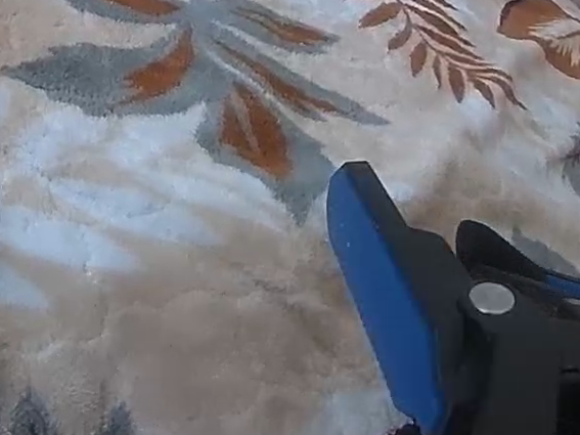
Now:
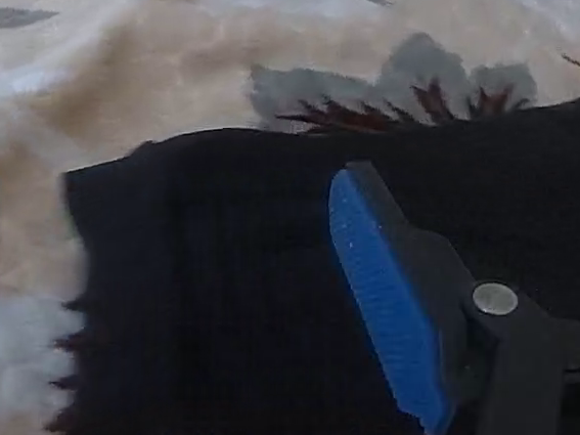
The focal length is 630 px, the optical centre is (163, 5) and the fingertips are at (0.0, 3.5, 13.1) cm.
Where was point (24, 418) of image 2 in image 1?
out of view
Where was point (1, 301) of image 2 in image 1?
[358, 391]
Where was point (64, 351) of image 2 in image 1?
out of view
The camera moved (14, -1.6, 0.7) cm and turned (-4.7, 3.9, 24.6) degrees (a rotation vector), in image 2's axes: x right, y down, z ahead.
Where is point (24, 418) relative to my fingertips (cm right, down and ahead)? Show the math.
Match in image 1: out of view, so can't triangulate
Depth by eye ≈ 14.5 cm
Right of the camera ≈ -3.9 cm
Down from the camera ≈ 11.5 cm
From the fingertips = (right, down, depth) − fingertips = (-3.9, 11.5, 14.5) − (0.0, 3.5, 13.1) = (-3.9, 8.0, 1.4) cm
Between the fingers? no
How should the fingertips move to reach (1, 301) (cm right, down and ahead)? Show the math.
Match in image 1: (358, 391)
Lens distortion: too large to triangulate
Depth by eye ≈ 17.0 cm
Right of the camera ≈ -4.9 cm
Down from the camera ≈ 8.9 cm
From the fingertips = (right, down, depth) − fingertips = (-4.9, 8.9, 17.0) − (0.0, 3.5, 13.1) = (-4.9, 5.4, 3.9) cm
Between the fingers? no
